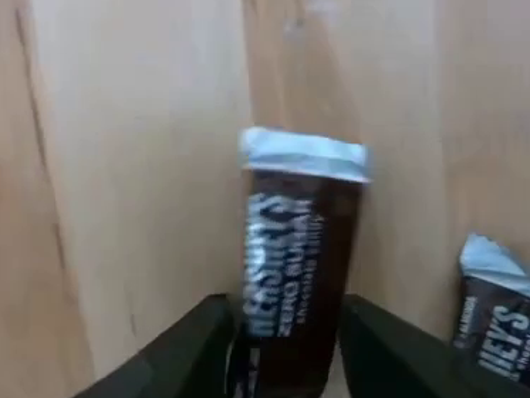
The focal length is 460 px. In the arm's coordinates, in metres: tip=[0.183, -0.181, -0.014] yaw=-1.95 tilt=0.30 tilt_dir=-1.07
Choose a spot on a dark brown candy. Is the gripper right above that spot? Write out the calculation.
Dark brown candy: pixel (290, 307)
Going straight down, the gripper lands at: (283, 313)
Error right in the image ~ -0.004 m
Error up in the image ~ 0.007 m
Image right, in the arm's axes = (cos(yaw), sin(yaw)) = (cos(-1.95), sin(-1.95)) = (-0.370, -0.929)
Image up, in the arm's axes = (-sin(yaw), cos(yaw)) = (0.929, -0.370)
Move = error right * image right + error up * image up = -0.004 * (-0.370, -0.929) + 0.007 * (0.929, -0.370) = (0.008, 0.001) m
New position = tip + move = (0.183, -0.181) + (0.008, 0.001) = (0.191, -0.180) m
Distance to move = sqrt(0.008**2 + 0.001**2) = 0.008 m
Lined up (within 0.02 m)? 0.008 < 0.02, so yes
